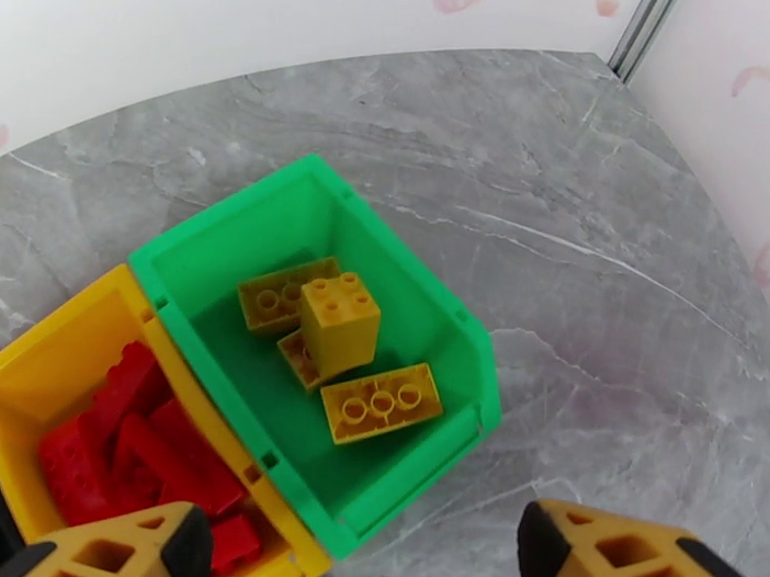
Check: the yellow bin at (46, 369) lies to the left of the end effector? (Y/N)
Y
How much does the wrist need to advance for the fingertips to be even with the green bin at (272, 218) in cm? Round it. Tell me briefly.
Roughly 19cm.
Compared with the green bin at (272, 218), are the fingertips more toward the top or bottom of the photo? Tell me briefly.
The fingertips are nearer the bottom of the photo than the green bin at (272, 218).
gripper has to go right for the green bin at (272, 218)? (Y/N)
N
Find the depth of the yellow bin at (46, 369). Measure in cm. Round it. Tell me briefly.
Roughly 20cm from the viewpoint.
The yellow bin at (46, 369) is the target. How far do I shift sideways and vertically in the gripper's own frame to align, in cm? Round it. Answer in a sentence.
It's 18cm left and 4cm down in the gripper's frame.
